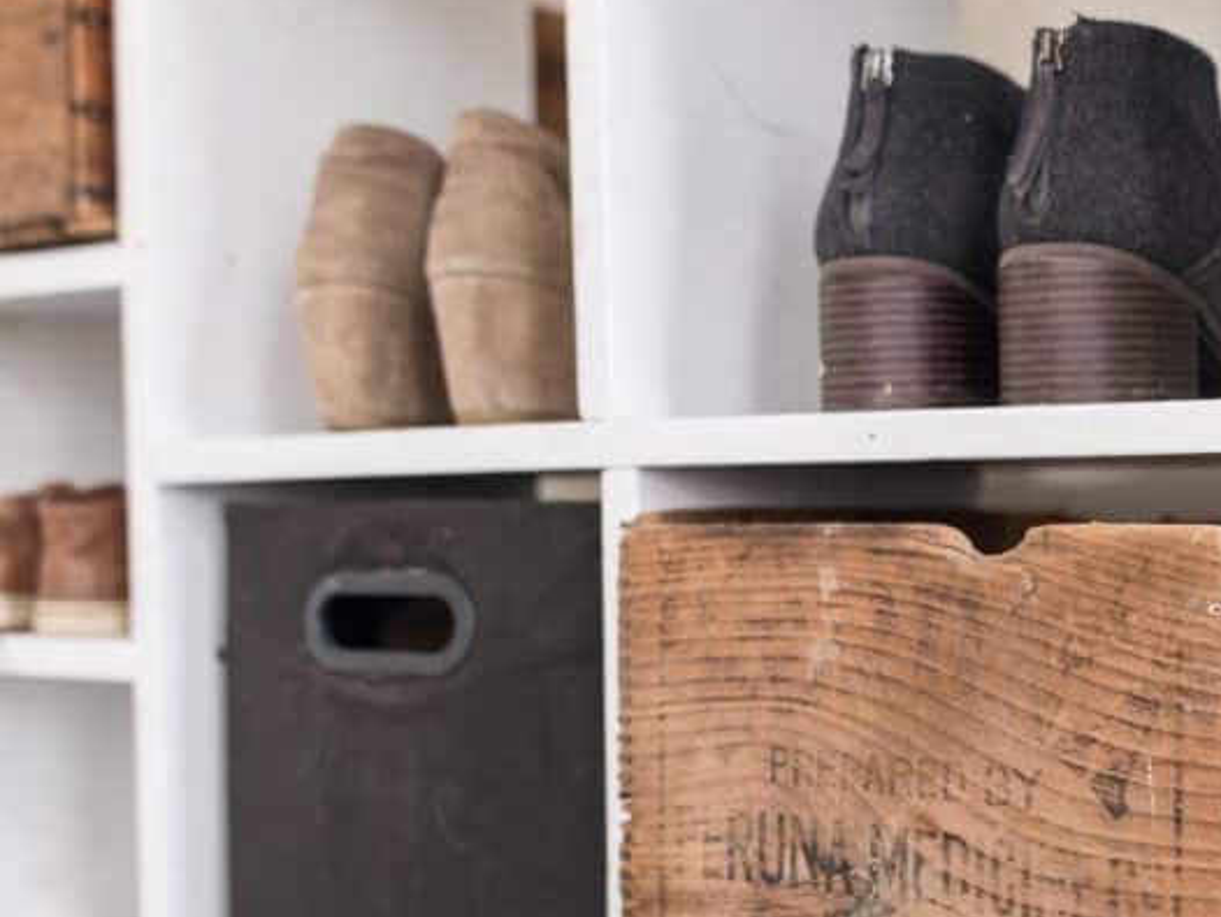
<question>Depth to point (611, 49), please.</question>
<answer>1.56 m or so.</answer>
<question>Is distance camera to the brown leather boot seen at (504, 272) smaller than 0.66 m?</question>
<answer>no</answer>
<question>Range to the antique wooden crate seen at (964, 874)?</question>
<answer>About 1.43 m from the camera.</answer>
